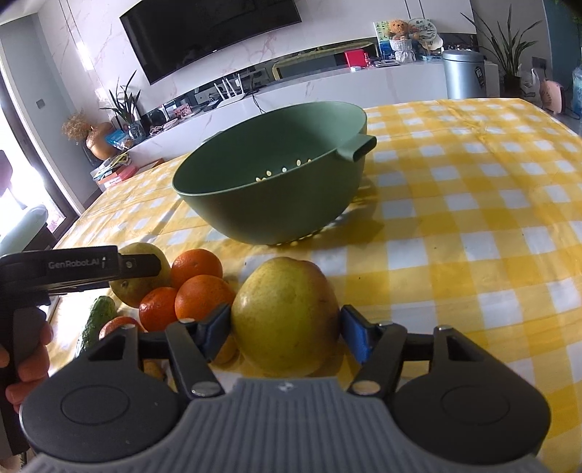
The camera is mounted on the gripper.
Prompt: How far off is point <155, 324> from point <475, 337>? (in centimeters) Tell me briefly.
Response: Just about 22.3 cm.

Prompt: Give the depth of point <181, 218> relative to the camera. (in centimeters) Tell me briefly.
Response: It's 35.2 cm away.

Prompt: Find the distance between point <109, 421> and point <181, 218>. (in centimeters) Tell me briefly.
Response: It's about 34.0 cm.

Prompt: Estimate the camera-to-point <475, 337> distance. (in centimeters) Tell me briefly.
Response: Roughly 12.8 cm.

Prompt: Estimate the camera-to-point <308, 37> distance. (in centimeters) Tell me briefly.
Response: 137.8 cm, roughly.

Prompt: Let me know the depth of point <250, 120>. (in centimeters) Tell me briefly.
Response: About 31.5 cm from the camera.

